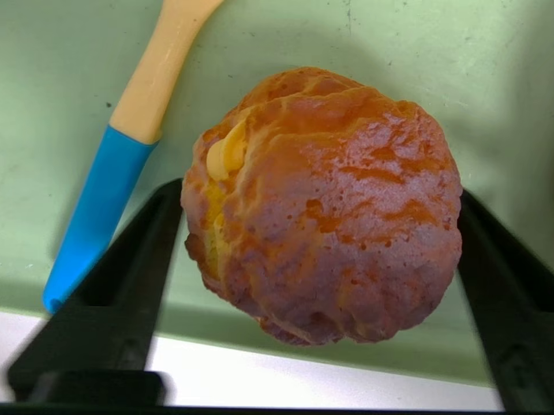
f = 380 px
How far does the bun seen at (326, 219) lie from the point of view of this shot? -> 2.6in
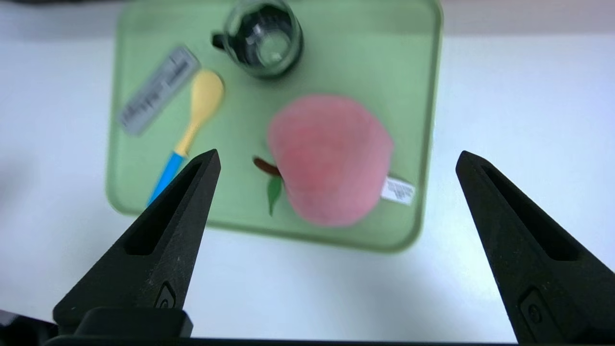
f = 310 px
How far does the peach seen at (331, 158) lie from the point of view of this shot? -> 10.3in
